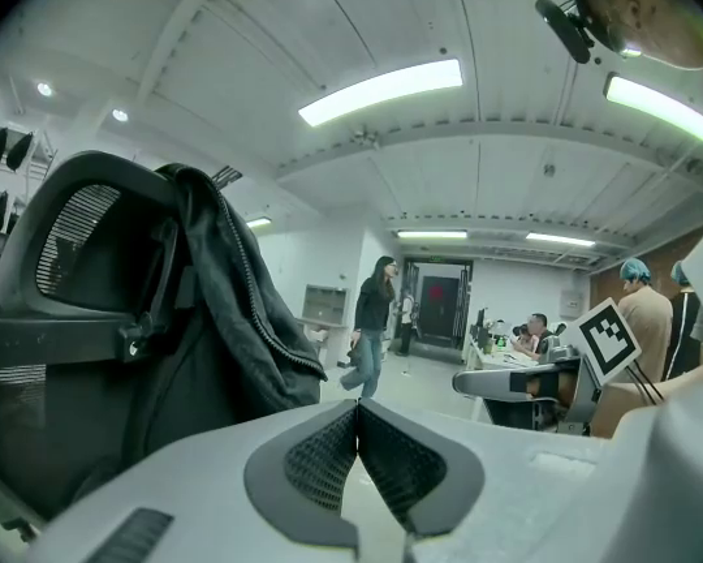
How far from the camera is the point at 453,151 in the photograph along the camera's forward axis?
79.80 inches

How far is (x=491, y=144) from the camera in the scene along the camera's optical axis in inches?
67.38

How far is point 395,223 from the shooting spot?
13.886ft

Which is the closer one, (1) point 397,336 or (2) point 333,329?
(2) point 333,329

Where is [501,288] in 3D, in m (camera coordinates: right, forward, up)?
(4.090, 4.590, -0.133)

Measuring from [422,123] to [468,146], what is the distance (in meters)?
0.624

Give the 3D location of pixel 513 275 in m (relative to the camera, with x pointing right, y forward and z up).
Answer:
(4.414, 4.482, 0.236)

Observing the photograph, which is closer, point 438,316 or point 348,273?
point 348,273

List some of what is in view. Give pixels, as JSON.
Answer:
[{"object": "jacket", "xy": [237, 316]}]

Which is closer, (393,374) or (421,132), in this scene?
(421,132)

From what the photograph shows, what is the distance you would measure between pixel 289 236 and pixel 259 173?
1847mm

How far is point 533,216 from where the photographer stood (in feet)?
8.973

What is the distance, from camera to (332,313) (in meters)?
3.505

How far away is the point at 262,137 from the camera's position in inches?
88.37

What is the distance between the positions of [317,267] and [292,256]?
80.6 cm

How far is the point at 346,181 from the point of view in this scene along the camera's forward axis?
3.147 meters

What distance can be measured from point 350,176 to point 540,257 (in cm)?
511.9

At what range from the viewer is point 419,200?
3319mm
